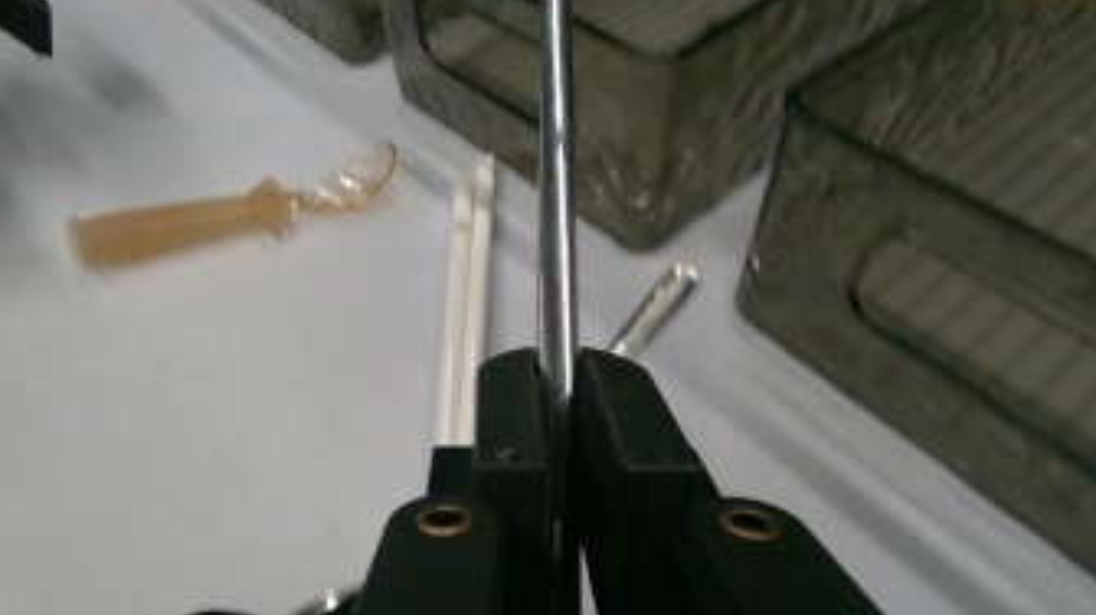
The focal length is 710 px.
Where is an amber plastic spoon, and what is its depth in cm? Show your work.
Pixel: (201, 220)
Edge pixels: (72, 252), (393, 173)
Span in the image = sqrt((393 - 72)^2 + (252 - 173)^2) = 331 px
Physical span ≈ 12.6 cm
Distance from the camera = focal length * physical span / span in the image = 710 * 12.6 / 331 = 27.0 cm
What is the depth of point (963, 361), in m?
0.21
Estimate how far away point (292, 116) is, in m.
0.32
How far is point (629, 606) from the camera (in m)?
0.07
